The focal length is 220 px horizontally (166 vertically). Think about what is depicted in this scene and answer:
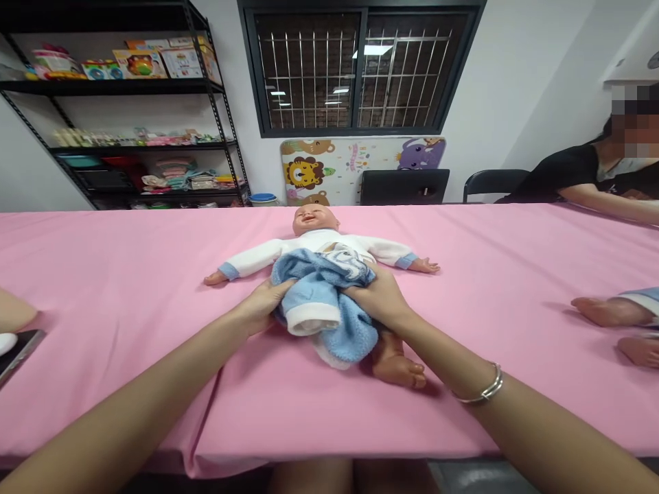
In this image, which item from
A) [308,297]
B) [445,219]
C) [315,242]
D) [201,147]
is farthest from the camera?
[201,147]

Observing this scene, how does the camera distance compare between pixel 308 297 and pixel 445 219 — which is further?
pixel 445 219

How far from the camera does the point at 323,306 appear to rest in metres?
0.226

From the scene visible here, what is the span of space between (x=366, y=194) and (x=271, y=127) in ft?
3.929

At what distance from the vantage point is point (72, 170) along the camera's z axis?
176.2 centimetres

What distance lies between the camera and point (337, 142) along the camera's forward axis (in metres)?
2.013

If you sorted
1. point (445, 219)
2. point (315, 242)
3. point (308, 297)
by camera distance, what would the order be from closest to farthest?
point (308, 297) → point (315, 242) → point (445, 219)

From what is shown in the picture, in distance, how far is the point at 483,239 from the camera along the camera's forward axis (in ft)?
1.931

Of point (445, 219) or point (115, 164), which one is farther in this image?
point (115, 164)

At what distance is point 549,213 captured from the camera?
0.781 metres

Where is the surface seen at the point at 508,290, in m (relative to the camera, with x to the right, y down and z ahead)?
(0.321, 0.106, 0.423)

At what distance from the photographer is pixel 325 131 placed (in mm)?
2059

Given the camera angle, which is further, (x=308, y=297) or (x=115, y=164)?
(x=115, y=164)

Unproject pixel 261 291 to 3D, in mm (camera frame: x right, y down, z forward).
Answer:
(-91, 79, 283)

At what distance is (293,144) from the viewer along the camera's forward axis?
193.8 centimetres

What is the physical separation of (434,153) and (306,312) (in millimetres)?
2617

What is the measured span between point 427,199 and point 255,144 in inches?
73.51

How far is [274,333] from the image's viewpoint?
0.305 meters

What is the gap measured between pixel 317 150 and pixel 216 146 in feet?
2.889

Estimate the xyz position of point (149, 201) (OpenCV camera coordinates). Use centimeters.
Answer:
(-185.5, -61.4, 211.2)

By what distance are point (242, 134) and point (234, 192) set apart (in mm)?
672

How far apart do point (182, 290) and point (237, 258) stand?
0.127 metres

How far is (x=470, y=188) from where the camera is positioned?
4.681 ft
